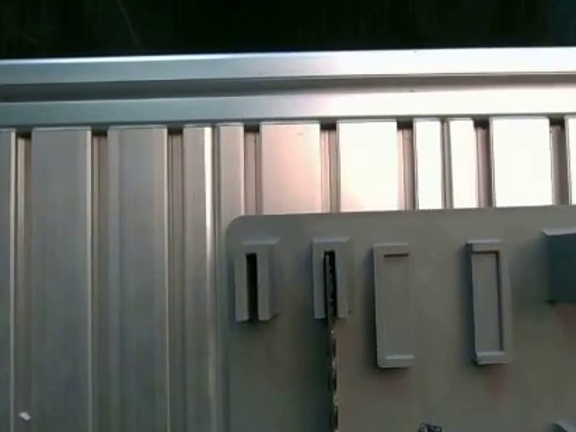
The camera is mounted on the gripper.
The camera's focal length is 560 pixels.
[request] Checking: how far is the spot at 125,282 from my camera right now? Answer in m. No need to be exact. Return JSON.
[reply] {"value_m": 0.29}
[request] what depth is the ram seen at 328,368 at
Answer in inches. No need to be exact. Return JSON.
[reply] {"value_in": 11}
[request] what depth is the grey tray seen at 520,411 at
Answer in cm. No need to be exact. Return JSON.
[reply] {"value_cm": 26}
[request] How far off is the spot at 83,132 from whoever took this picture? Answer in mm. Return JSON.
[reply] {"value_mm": 299}
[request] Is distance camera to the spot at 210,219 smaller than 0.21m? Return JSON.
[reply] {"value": false}
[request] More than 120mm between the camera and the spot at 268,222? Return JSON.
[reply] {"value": true}
